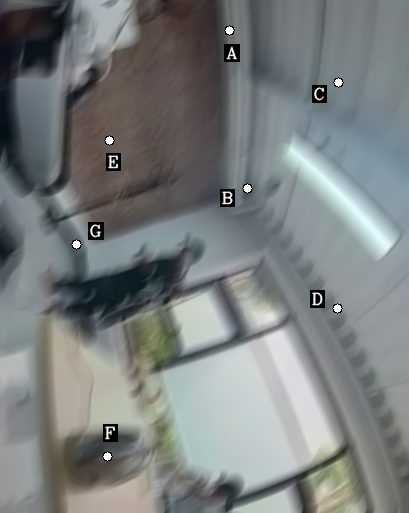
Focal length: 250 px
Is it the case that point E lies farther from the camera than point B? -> no
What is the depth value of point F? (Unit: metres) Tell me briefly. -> Point F is at a depth of 0.46 m.
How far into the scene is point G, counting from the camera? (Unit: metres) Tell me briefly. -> The camera is separated from point G by 3.43 m.
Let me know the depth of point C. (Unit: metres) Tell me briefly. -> The camera sees point C at a depth of 1.68 m.
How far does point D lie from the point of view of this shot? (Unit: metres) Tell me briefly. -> From where the picture was taken, point D is about 2.76 m away.
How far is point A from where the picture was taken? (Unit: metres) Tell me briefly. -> Point A appears at a camera distance of 1.89 m.
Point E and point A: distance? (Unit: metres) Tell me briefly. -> The vector from point E to point A has a length of 1.70 m.
